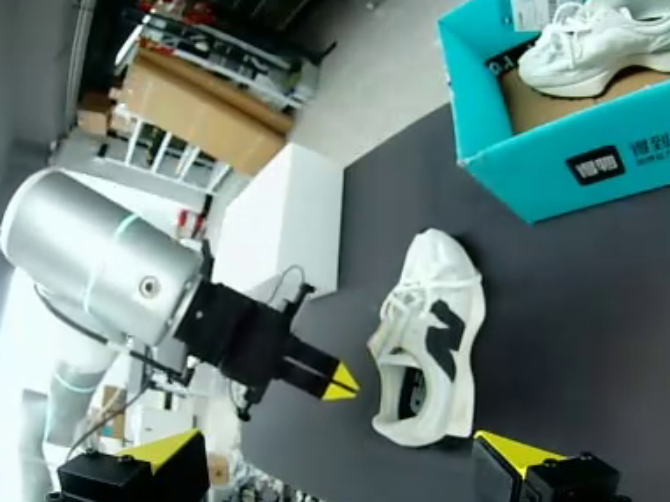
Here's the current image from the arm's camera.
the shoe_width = 12.8 cm
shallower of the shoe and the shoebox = the shoebox
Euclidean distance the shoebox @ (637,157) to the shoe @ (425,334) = 30.9 cm
